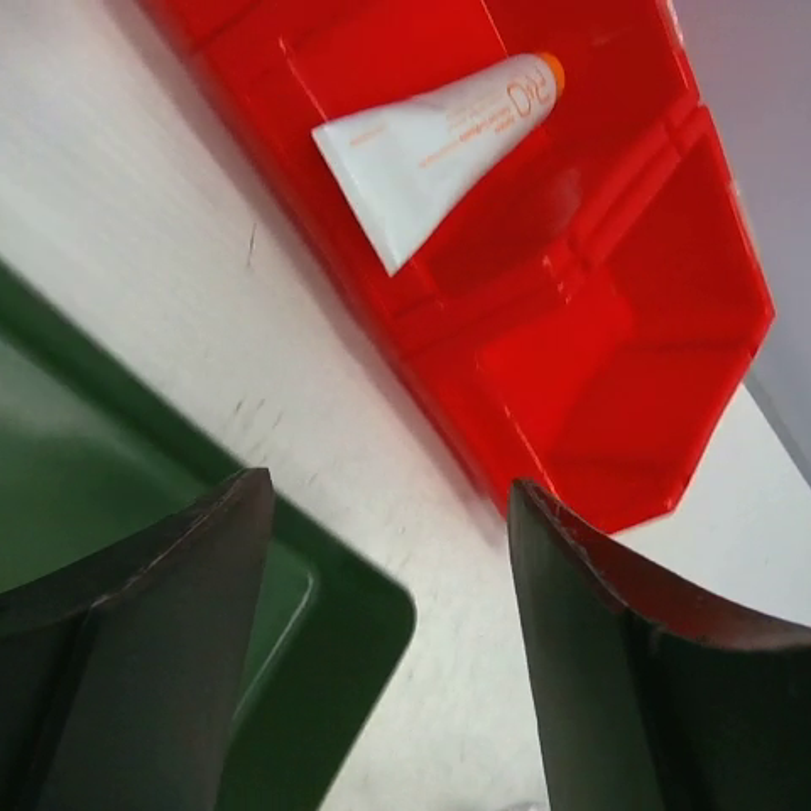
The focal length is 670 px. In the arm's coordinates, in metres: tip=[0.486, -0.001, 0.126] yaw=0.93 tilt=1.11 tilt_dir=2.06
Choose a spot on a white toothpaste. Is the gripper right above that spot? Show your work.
White toothpaste: at (406, 159)
Where the gripper would land: (196, 473)
Offset right in the picture ~ 0.047 m
Offset up in the picture ~ 0.107 m
Picture right, in the arm's axes = (cos(yaw), sin(yaw)) = (cos(0.93), sin(0.93)) = (0.598, 0.802)
Picture up, in the arm's axes = (-sin(yaw), cos(yaw)) = (-0.802, 0.598)
Move = offset right * picture right + offset up * picture up = 0.047 * (0.598, 0.802) + 0.107 * (-0.802, 0.598) = (-0.058, 0.102) m
Target = tip + move = (0.486, -0.001) + (-0.058, 0.102) = (0.428, 0.101) m
Distance to move = sqrt((-0.058)**2 + 0.102**2) = 0.117 m
Lined up (within 0.02 m)? 0.117 >= 0.02, so no
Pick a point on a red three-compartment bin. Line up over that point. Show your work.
Red three-compartment bin: at (575, 328)
Where the gripper would land: (196, 473)
Offset right in the picture ~ 0.208 m
Offset up in the picture ~ 0.076 m
Picture right, in the arm's axes = (cos(yaw), sin(yaw)) = (cos(0.93), sin(0.93)) = (0.598, 0.802)
Picture up, in the arm's axes = (-sin(yaw), cos(yaw)) = (-0.802, 0.598)
Move = offset right * picture right + offset up * picture up = 0.208 * (0.598, 0.802) + 0.076 * (-0.802, 0.598) = (0.063, 0.212) m
Target = tip + move = (0.486, -0.001) + (0.063, 0.212) = (0.549, 0.211) m
Distance to move = sqrt(0.063**2 + 0.212**2) = 0.221 m
Lined up before moving (within 0.02 m)? 0.221 >= 0.02, so no
